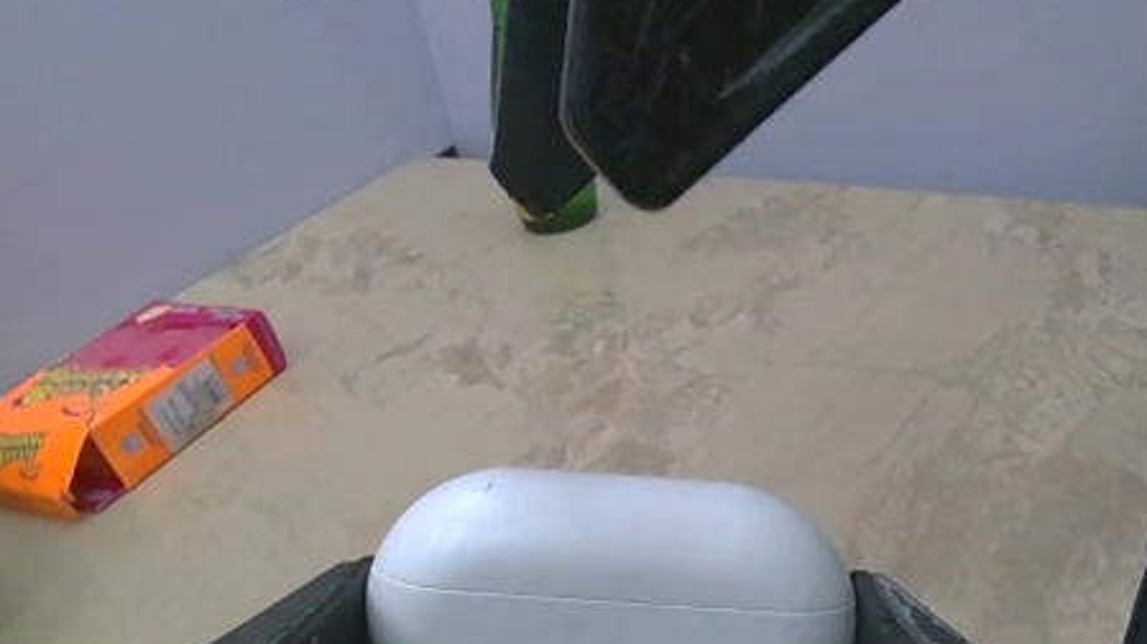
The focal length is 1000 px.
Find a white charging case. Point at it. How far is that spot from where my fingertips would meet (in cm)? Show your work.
Where the fingertips would meet: pixel (612, 605), depth ~ 14.8 cm
White charging case: pixel (558, 612), depth ~ 12.8 cm
Forward = object depth - fingertip depth = 12.8 - 14.8 = -2.0 cm
Right of the fingertips ~ -0.6 cm
Down from the fingertips ~ -0.2 cm
Straight-line distance = sqrt(forward**2 + right**2 + down**2) = sqrt((-2.0)**2 + (-0.6)**2 + (-0.2)**2) = 2.1 cm
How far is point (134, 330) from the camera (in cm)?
62.1
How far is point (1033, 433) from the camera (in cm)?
46.6
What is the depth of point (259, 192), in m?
0.81
